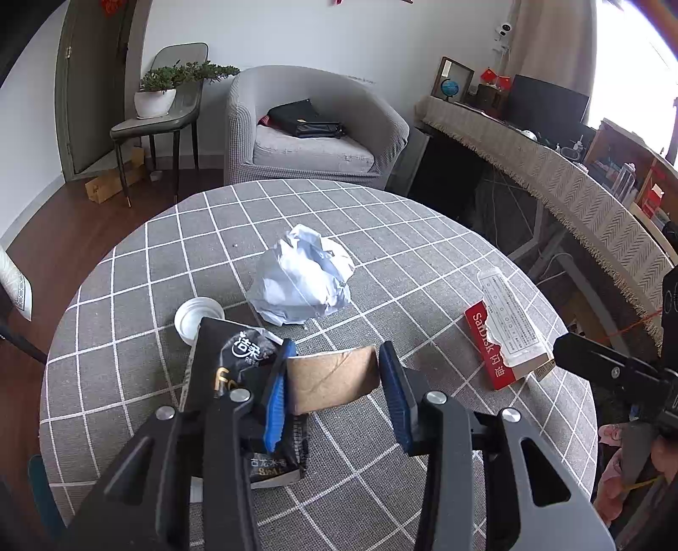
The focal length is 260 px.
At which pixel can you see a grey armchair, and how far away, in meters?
(313, 127), 0.964 meters

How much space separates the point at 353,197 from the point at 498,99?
161.1 cm

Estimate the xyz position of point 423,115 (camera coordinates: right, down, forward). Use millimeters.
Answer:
(529, -1007, 1290)

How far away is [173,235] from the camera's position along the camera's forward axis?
18.9 centimetres

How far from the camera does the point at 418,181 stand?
1396 millimetres

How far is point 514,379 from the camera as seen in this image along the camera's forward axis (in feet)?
0.471

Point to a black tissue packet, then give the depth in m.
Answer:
(230, 360), 0.102 m

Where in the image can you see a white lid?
[197,317]

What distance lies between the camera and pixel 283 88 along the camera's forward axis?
3.367ft

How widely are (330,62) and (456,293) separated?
4.830 feet

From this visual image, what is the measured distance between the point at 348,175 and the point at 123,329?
38.69 inches

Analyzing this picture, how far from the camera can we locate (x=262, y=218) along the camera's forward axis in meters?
0.230

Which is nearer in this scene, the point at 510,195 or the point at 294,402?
the point at 294,402

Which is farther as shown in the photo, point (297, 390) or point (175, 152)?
point (175, 152)

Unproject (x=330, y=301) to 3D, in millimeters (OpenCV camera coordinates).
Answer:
(-3, 11, 140)

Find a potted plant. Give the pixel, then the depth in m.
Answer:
(155, 99), 0.748 m

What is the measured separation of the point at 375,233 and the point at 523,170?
84.3 cm

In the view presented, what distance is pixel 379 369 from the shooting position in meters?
0.104

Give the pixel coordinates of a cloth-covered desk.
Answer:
[550, 169]

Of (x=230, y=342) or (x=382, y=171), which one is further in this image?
(x=382, y=171)

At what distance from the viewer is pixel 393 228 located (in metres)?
0.271

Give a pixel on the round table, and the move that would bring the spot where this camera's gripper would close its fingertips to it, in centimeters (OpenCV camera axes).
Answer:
(382, 221), offset (4.9, -10.0, 14.4)

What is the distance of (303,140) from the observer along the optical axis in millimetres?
929
